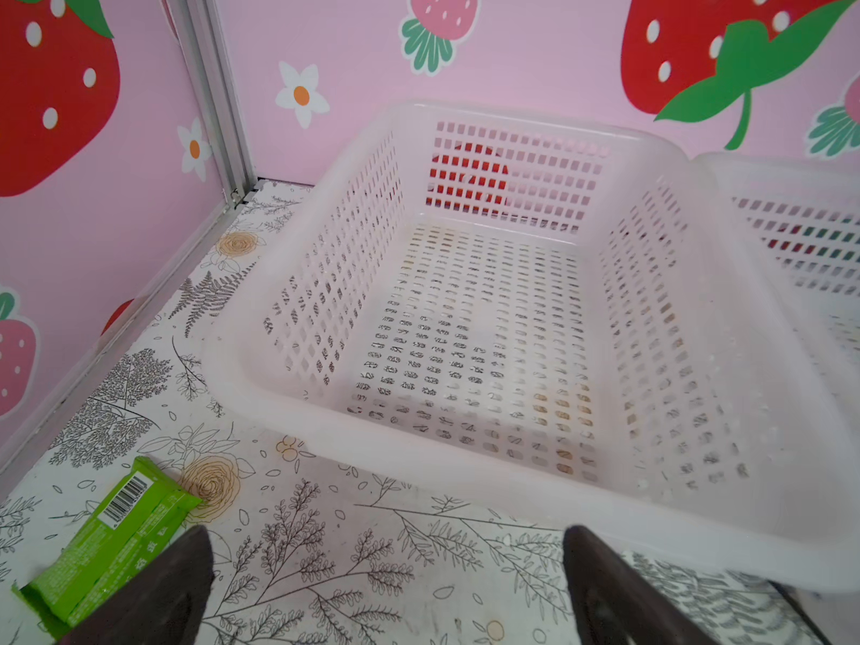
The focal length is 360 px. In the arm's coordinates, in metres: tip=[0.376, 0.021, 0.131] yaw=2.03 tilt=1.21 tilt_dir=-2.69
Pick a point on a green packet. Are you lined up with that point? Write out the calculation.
Green packet: at (128, 531)
Going straight down, the gripper lands at: (382, 620)
Gap right in the picture ≈ -0.135 m
Gap up in the picture ≈ 0.036 m
Picture right, in the arm's axes = (cos(yaw), sin(yaw)) = (cos(2.03), sin(2.03)) = (-0.443, 0.896)
Picture up, in the arm's axes = (-sin(yaw), cos(yaw)) = (-0.896, -0.443)
Move = gap right · picture right + gap up · picture up = -0.135 · (-0.443, 0.896) + 0.036 · (-0.896, -0.443) = (0.028, -0.137) m
Target = tip + move = (0.376, 0.021) + (0.028, -0.137) = (0.404, -0.116) m
Distance to move = √(0.028² + (-0.137)²) = 0.140 m
Lined up (within 0.02 m)? 0.140 ≥ 0.02, so no
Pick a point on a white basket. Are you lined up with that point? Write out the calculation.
White basket: at (511, 330)
Going straight down, the gripper lands at: (382, 620)
Gap right in the picture ≈ 0.108 m
Gap up in the picture ≈ 0.182 m
Picture right, in the arm's axes = (cos(yaw), sin(yaw)) = (cos(2.03), sin(2.03)) = (-0.443, 0.896)
Picture up, in the arm's axes = (-sin(yaw), cos(yaw)) = (-0.896, -0.443)
Move = gap right · picture right + gap up · picture up = 0.108 · (-0.443, 0.896) + 0.182 · (-0.896, -0.443) = (-0.211, 0.016) m
Target = tip + move = (0.376, 0.021) + (-0.211, 0.016) = (0.165, 0.037) m
Distance to move = √((-0.211)² + 0.016²) = 0.212 m
Lined up (within 0.02 m)? 0.212 ≥ 0.02, so no
